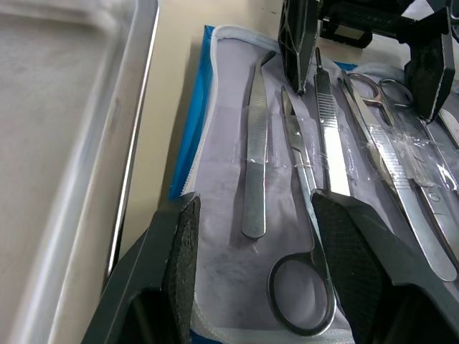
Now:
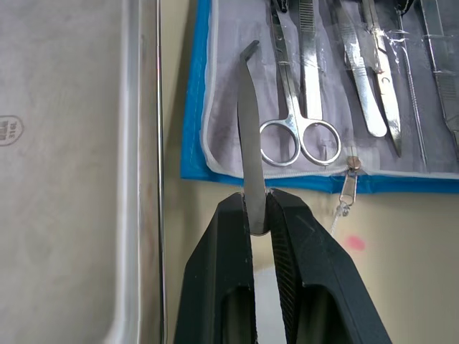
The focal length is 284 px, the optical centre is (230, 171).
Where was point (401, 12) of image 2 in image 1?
[425, 122]
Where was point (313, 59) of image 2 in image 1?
[340, 162]
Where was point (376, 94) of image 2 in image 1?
[426, 214]
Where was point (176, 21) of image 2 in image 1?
[164, 96]
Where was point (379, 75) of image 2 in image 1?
[425, 189]
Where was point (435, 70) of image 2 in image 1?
out of view
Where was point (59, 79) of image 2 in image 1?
out of view
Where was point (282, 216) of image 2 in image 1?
on the gripper
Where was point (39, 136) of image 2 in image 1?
out of view
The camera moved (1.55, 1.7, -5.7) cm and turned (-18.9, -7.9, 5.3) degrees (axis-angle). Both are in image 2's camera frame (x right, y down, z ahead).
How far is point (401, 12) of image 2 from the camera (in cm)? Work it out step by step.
Match in image 1: (425, 122)
Lens distortion: small
With the camera's turn undone = (425, 122) rotated by (18.9, 7.9, -5.3) degrees = (513, -25)
Shift in x = 513 - 401 = 112 px
Pixels from centre = 513 - 230 = 283 px
Depth = (focal length * move right - pixels from centre * move ahead) / shift = (284 * 1.55 - 283 * (-5.7)) / 112 = (440.2 - (-1613.1)) / 112 = 2053.3 / 112 = 18.3 cm
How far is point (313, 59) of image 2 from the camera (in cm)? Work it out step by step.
Match in image 1: (340, 162)
Lens distortion: small
With the camera's turn undone = (340, 162) rotated by (18.9, 7.9, -5.3) degrees = (393, 45)
Shift in x = 393 - 313 = 80 px
Pixels from centre = 393 - 230 = 163 px
Depth = (focal length * move right - pixels from centre * move ahead) / shift = (284 * 1.55 - 163 * (-5.7)) / 80 = (440.2 - (-929.1)) / 80 = 1369.3 / 80 = 17.1 cm
